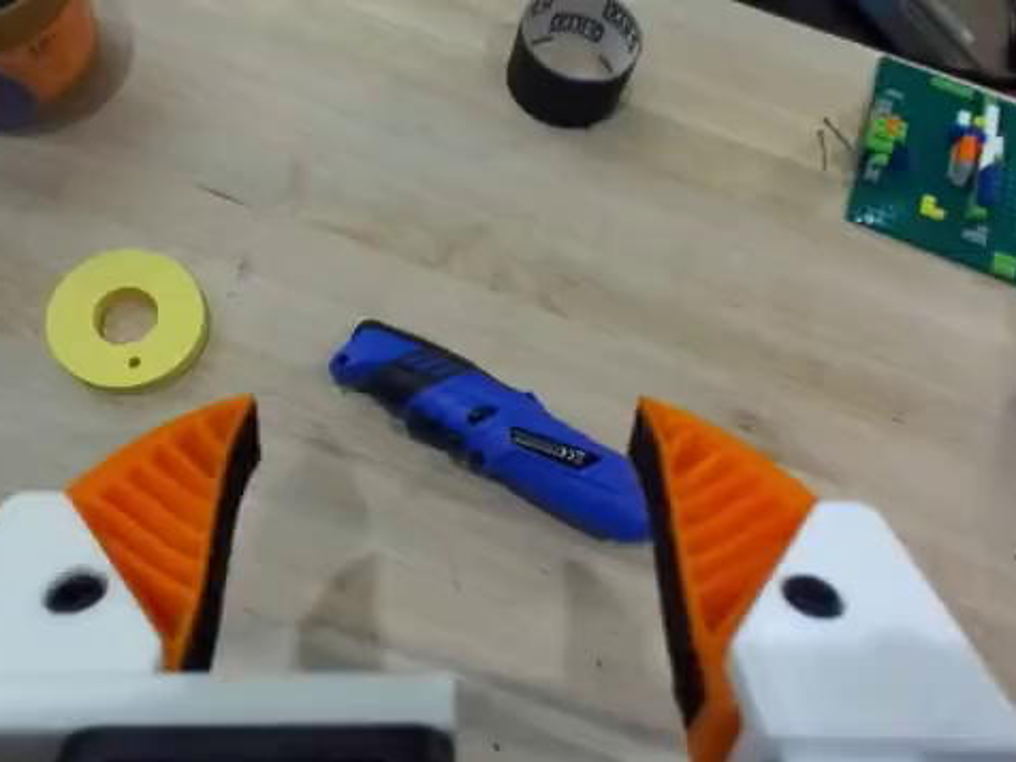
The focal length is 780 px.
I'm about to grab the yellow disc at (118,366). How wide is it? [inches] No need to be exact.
4 in.
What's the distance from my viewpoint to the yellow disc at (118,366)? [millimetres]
446 mm.
